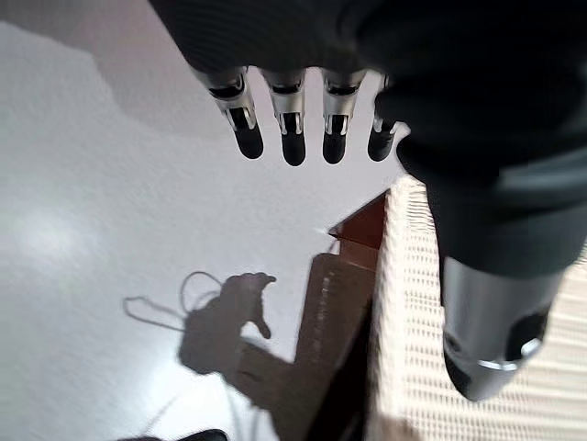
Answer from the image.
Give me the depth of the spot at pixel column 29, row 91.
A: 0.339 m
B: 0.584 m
B
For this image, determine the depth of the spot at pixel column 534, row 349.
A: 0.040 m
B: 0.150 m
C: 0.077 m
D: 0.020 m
C
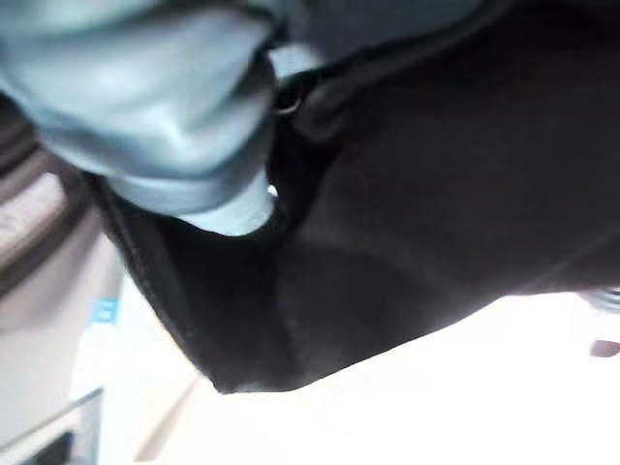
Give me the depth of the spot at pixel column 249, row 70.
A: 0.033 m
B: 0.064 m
B
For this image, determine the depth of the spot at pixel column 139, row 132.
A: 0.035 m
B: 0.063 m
B
